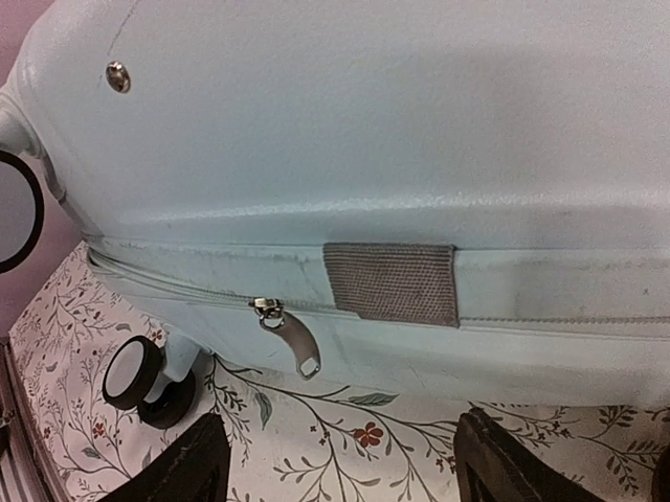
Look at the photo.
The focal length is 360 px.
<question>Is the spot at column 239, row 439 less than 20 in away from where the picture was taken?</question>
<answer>Yes.</answer>
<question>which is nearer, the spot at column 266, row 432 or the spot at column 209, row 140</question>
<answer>The spot at column 209, row 140.</answer>
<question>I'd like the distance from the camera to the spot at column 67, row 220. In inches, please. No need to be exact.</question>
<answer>21 in.</answer>
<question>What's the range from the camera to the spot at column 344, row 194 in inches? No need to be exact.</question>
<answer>3 in.</answer>
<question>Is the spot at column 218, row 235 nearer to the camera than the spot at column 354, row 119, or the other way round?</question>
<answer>The spot at column 354, row 119.</answer>
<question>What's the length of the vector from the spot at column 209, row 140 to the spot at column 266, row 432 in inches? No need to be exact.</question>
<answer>7 in.</answer>
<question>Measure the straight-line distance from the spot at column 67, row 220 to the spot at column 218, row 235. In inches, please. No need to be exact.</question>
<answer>25 in.</answer>
